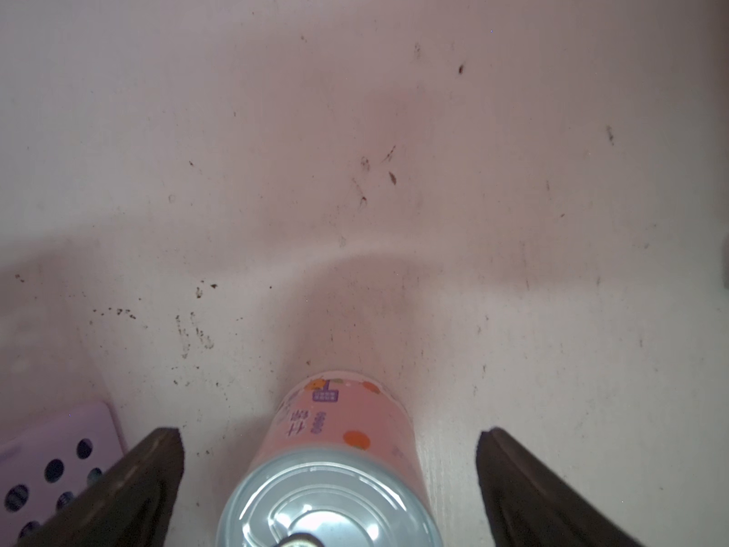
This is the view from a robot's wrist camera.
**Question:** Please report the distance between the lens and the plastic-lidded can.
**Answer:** 3.9 inches

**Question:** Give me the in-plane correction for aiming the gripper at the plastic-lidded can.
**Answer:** Left 0.0 inches, down 0.5 inches

